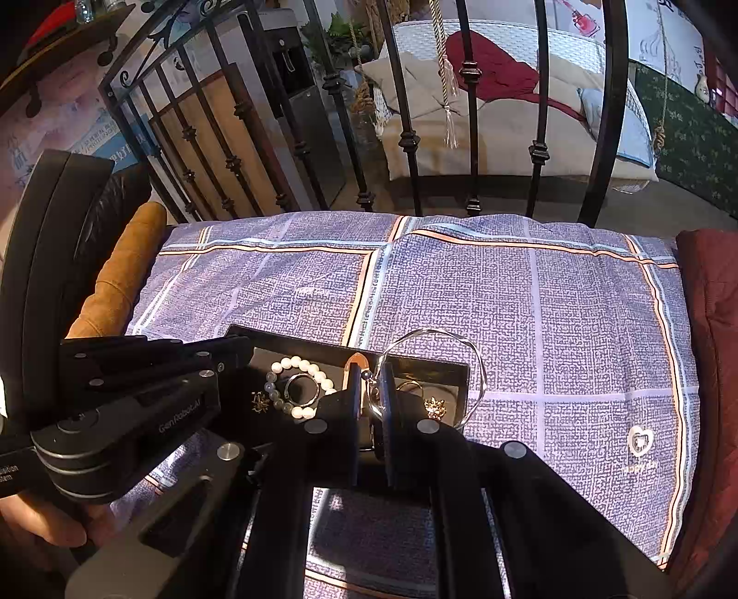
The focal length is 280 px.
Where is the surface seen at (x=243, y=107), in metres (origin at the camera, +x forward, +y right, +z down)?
(0.455, -0.261, -0.401)

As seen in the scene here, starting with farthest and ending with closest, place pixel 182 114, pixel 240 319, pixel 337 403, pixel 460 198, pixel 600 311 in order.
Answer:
1. pixel 460 198
2. pixel 182 114
3. pixel 240 319
4. pixel 600 311
5. pixel 337 403

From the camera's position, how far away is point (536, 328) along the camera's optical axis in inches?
8.18

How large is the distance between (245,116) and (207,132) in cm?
16.0

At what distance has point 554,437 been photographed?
15.4cm

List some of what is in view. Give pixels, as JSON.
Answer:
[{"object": "thin silver wire bangle", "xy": [465, 368]}]

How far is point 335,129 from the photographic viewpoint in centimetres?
123.2

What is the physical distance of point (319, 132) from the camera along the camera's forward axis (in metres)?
1.051

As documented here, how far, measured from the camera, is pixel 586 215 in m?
0.397

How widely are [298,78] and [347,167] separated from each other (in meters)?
0.562

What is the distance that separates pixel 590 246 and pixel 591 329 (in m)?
0.113

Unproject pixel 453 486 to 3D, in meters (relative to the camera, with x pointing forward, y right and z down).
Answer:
(0.054, 0.020, 0.044)

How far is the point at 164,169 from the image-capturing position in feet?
2.285

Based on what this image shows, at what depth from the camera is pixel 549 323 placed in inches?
8.14

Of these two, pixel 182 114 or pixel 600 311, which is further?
pixel 182 114

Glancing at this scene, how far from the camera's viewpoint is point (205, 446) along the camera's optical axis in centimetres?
20.1

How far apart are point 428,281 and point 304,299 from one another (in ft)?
0.394

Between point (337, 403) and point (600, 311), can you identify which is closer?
point (337, 403)
